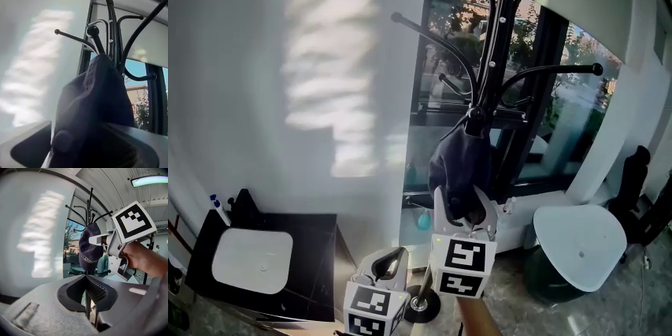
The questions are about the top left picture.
Of the two, the surface at (76,59) and the surface at (65,17), the one nearest the camera is the surface at (76,59).
The surface at (56,91) lies at roughly 18in from the camera.
Looking through the camera, the surface at (118,42) is about 11in away.
The range from the camera to the surface at (21,72) is 19in.
Of the surface at (80,6) and the surface at (5,85), the one with the larger depth is the surface at (80,6).
The distance separating the surface at (80,6) and the surface at (56,91) is roughly 29in.
